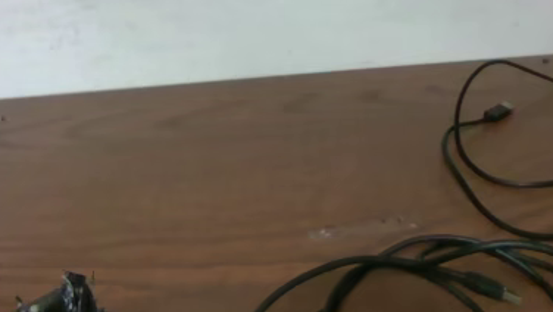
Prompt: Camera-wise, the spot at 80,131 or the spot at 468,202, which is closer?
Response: It looks like the spot at 468,202 is nearer.

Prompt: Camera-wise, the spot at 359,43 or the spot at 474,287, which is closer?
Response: It looks like the spot at 474,287 is nearer.

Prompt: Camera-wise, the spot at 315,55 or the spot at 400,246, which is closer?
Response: It looks like the spot at 400,246 is nearer.

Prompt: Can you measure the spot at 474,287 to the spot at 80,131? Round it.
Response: Looks like 43 cm.

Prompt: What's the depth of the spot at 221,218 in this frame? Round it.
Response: The camera is 39 cm from the spot at 221,218.

